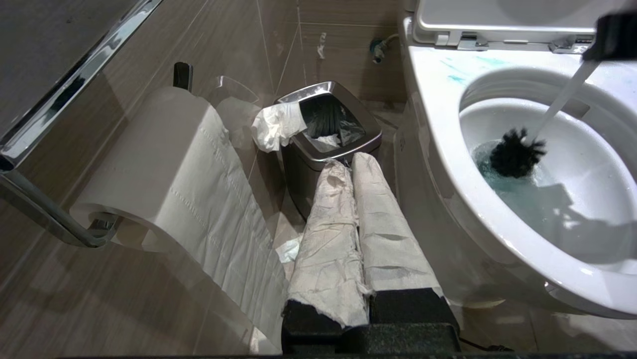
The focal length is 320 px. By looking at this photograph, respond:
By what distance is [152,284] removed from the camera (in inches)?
13.97

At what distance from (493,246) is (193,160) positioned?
35.9 cm

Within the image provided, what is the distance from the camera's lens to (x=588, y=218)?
1.713 feet

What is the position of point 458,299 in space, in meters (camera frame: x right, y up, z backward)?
(0.328, -0.273, -0.755)

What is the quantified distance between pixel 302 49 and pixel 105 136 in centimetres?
90.0

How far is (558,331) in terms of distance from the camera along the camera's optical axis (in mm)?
743

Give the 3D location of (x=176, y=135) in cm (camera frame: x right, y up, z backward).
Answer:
(-9.9, 3.3, -22.6)

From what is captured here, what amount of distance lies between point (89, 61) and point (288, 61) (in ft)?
2.565

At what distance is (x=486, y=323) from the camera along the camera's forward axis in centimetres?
75.2

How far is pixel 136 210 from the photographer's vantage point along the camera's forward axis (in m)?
0.186

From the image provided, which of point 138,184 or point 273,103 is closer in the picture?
point 138,184

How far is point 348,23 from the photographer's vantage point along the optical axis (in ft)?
3.231

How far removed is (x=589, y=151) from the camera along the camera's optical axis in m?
0.568

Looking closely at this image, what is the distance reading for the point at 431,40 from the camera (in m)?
0.614

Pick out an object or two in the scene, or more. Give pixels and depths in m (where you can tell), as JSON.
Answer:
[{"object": "toilet paper roll", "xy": [163, 164], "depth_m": 0.212}, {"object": "blue-tinted water", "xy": [518, 192]}]

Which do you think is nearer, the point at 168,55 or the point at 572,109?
the point at 168,55

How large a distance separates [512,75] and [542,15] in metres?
0.105

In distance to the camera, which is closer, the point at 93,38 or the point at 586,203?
the point at 93,38
